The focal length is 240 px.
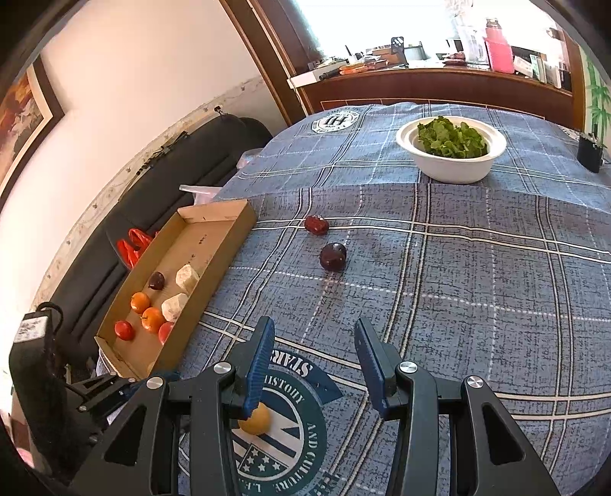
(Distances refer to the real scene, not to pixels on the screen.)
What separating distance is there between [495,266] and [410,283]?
86mm

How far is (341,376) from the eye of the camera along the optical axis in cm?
16.5

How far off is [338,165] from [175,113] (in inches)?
51.76

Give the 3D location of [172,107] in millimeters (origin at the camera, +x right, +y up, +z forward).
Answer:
(-836, 933, 995)

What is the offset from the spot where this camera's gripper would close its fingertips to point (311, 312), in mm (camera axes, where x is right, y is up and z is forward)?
(-1, -9, 84)

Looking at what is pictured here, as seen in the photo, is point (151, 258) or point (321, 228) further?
point (151, 258)

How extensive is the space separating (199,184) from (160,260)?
0.84 m

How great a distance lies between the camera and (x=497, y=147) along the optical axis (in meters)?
0.18

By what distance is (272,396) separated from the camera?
171mm

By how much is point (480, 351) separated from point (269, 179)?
1.398 feet

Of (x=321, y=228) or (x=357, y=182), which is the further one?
(x=357, y=182)

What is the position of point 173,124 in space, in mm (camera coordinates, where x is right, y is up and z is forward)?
(-825, 826, 1045)

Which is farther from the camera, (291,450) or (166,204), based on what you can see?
(166,204)

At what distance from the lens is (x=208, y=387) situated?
2.59 inches

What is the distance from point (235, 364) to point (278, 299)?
0.509ft

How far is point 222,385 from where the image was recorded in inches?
2.73

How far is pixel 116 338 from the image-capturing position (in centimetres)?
29.1

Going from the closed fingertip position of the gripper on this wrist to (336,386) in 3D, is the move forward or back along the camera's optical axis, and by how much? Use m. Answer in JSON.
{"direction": "forward", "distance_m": 0.031}

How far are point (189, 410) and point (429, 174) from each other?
31.5cm

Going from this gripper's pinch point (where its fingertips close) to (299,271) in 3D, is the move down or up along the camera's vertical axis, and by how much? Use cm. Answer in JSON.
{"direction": "up", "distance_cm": 2.7}

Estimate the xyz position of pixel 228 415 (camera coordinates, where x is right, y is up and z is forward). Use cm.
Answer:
(-2.8, -5.1, 6.3)

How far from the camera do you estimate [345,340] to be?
0.600ft

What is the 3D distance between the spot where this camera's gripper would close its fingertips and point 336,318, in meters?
0.07

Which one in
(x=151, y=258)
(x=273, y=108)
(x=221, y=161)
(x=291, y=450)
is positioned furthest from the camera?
(x=273, y=108)

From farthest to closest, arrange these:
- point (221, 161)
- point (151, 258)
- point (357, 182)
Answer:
point (221, 161), point (151, 258), point (357, 182)

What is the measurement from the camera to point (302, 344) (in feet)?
0.64

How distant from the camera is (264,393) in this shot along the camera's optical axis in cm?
17.5
